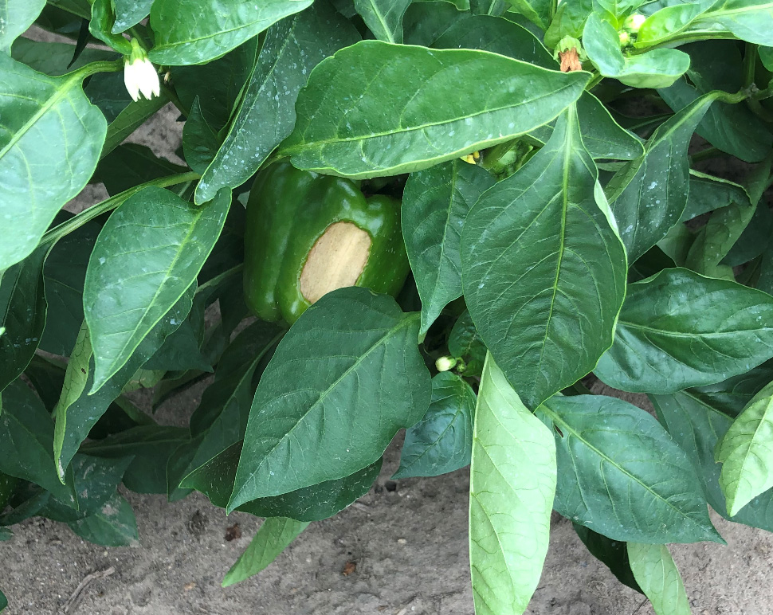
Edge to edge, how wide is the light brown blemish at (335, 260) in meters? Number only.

0.031

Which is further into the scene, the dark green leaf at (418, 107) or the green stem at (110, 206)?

green stem

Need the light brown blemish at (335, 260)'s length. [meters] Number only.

0.049

